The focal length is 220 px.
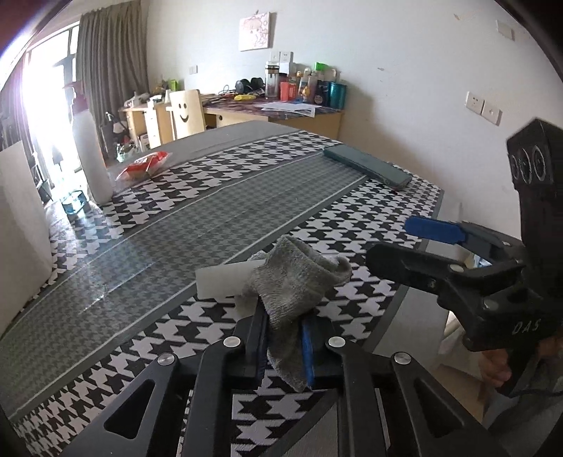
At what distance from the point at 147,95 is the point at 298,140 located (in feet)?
9.018

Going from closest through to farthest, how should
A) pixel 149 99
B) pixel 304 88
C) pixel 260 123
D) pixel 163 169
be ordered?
pixel 163 169
pixel 260 123
pixel 304 88
pixel 149 99

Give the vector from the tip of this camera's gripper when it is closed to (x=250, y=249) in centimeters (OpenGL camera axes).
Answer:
(-2.9, 3.0, -6.1)

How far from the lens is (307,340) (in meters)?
0.083

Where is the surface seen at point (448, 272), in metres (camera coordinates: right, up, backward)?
(0.073, -0.012, -0.075)

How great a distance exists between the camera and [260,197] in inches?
9.99

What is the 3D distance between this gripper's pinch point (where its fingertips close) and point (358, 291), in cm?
7.1

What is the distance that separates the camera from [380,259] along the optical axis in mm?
103

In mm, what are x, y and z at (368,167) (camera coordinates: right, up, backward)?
(139, 126, -321)

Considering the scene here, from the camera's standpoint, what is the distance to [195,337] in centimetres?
12.9

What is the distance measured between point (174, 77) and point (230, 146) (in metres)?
2.501

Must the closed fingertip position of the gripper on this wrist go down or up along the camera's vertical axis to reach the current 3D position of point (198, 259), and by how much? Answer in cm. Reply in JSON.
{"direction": "up", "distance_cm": 2.2}

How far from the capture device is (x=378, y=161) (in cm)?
35.6

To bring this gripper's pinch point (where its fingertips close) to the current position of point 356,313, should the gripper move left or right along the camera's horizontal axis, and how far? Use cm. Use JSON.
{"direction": "right", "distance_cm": 5.6}

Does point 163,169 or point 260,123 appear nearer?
point 163,169

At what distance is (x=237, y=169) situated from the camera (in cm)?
30.7

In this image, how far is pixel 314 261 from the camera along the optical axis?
0.126 metres

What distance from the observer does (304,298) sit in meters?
0.110

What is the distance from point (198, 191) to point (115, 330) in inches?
7.65

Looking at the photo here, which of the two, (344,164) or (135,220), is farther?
(344,164)

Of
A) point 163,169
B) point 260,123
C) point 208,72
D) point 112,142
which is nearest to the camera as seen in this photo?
point 163,169

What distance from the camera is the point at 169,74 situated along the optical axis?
1741mm

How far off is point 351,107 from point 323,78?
0.740 ft

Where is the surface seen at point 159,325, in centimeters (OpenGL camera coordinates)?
(-9.0, -5.8, -13.2)

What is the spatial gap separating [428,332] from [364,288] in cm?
7.0

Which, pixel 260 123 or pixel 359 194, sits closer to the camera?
pixel 359 194

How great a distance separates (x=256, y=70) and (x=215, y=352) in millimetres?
1641
